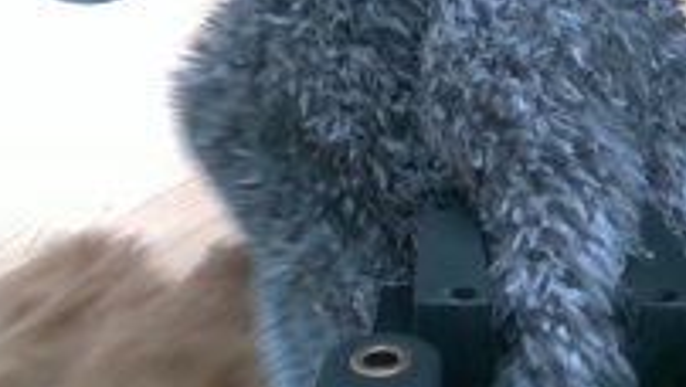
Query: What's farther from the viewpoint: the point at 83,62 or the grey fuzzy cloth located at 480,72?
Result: The more distant is the point at 83,62.
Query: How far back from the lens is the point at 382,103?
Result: The depth is 12 centimetres.
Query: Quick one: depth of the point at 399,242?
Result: The depth is 12 centimetres.
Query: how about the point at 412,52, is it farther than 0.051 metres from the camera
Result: Yes
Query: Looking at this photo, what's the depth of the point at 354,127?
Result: It's roughly 12 centimetres from the lens.
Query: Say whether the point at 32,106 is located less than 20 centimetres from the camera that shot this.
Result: No
